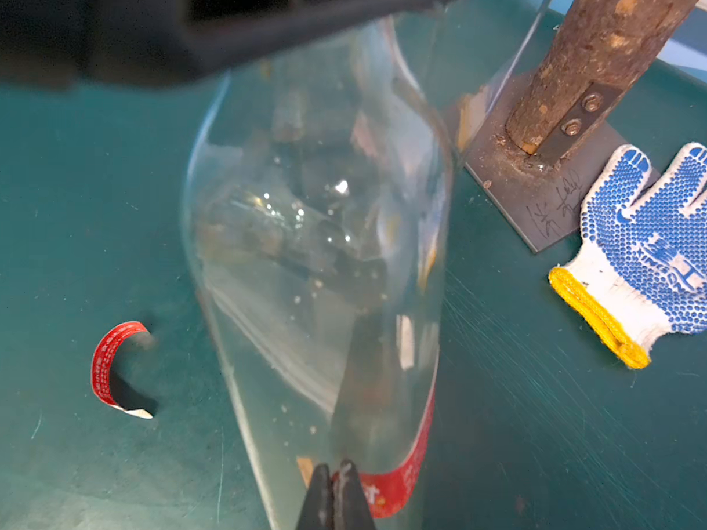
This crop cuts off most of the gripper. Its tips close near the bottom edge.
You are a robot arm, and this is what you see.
Q1. What's the distance between the gripper's fingertips and the red label @ [111, 342]?
A1. 19.7 centimeters

